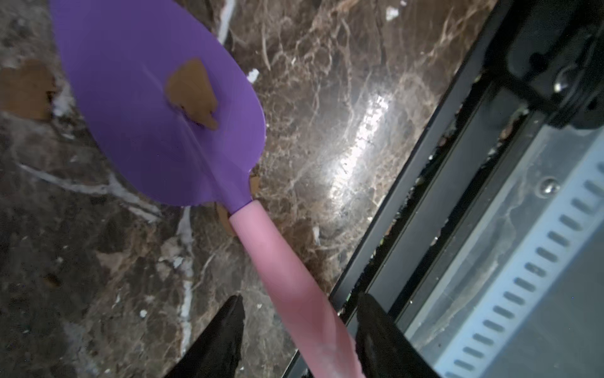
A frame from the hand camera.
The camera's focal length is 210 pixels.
Depth of the point at (124, 169) from the viewer?
A: 100 millimeters
B: 56 millimeters
Answer:
A
Distance of the point at (118, 265) from the lens?
A: 58 millimeters
B: 121 millimeters
C: 28 millimeters
Answer:
B
Of the two, the point at (138, 313) and the point at (159, 107), which one is farther back?
A: the point at (159, 107)
B: the point at (138, 313)
Answer:
B
What's the distance from my viewpoint to the point at (87, 43)?
A: 20 millimeters
B: 87 millimeters
C: 41 millimeters
D: 183 millimeters
Answer:
B
From this vantage point, how far off is the point at (465, 16)?
A: 102 millimeters
B: 173 millimeters
Answer:
A
